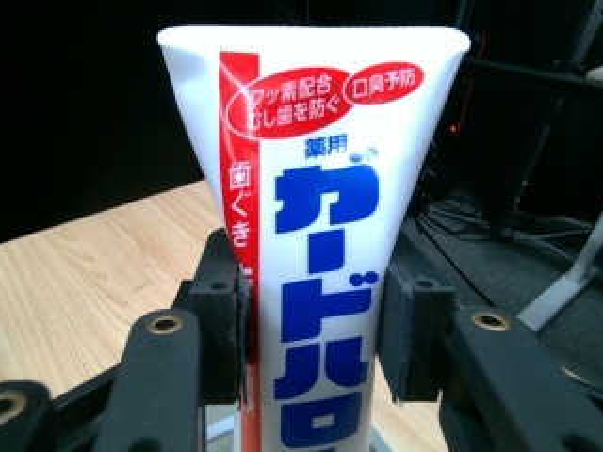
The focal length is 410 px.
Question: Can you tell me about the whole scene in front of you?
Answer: My black gripper fingers are on either side of a white tube printed with Japanese text in blue, red and white. Behind it on the left is a tabletop with a light wood grain. The background is mostly dark, with cables on a grey floor and a pale slanted leg on the right.

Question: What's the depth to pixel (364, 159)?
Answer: Approx. 75 mm.

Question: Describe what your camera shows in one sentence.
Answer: A white toothpaste tube with red and blue Japanese lettering stands upright between two black gripper fingers, with a light wooden tabletop behind it.

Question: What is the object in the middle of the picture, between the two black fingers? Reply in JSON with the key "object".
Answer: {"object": "white toothpaste tube"}

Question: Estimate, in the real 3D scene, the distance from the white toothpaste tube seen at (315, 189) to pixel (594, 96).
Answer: Approx. 999 mm.

